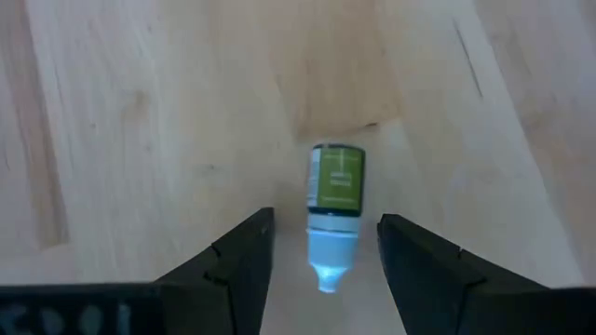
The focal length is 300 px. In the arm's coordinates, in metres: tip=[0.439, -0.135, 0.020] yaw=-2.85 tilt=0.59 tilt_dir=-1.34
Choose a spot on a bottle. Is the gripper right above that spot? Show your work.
Bottle: pixel (336, 214)
Where the gripper would land: (328, 222)
Offset right in the picture ≈ 0.002 m
Offset up in the picture ≈ 0.003 m
Picture right, in the arm's axes = (cos(yaw), sin(yaw)) = (cos(-2.85), sin(-2.85)) = (-0.958, -0.287)
Picture up, in the arm's axes = (-sin(yaw), cos(yaw)) = (0.287, -0.958)
Move = offset right * picture right + offset up * picture up = 0.002 * (-0.958, -0.287) + 0.003 * (0.287, -0.958) = (-0.001, -0.003) m
Goal = tip + move = (0.439, -0.135) + (-0.001, -0.003) = (0.438, -0.138) m
Distance to move = sqrt((-0.001)^2 + (-0.003)^2) = 0.003 m
Lined up (within 0.02 m)? 0.003 < 0.02, so yes
